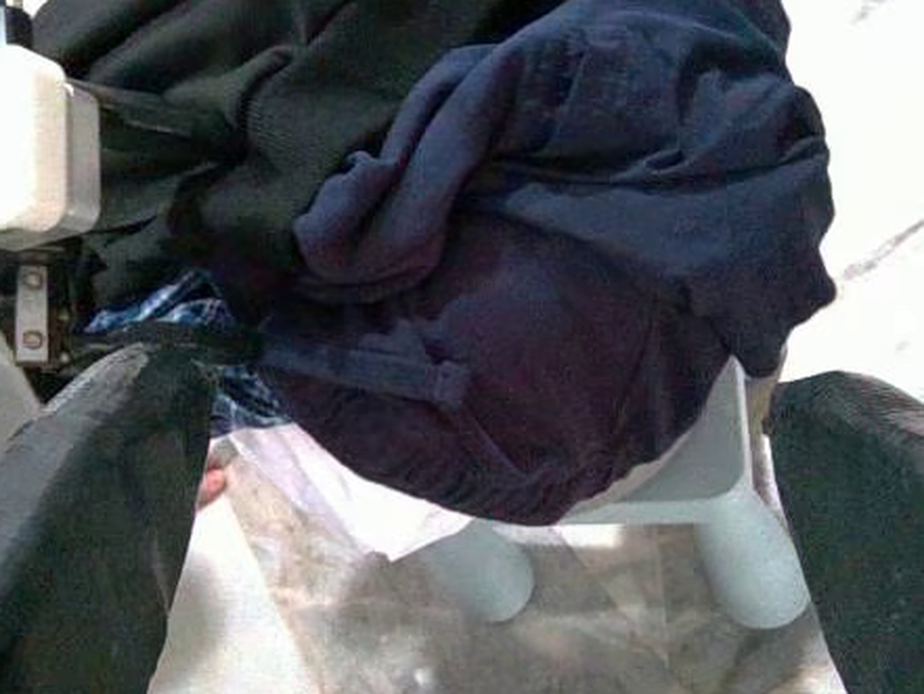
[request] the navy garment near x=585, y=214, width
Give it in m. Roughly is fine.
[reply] I'd put it at 0.17 metres.
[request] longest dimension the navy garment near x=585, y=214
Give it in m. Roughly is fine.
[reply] My estimate is 0.24 metres.
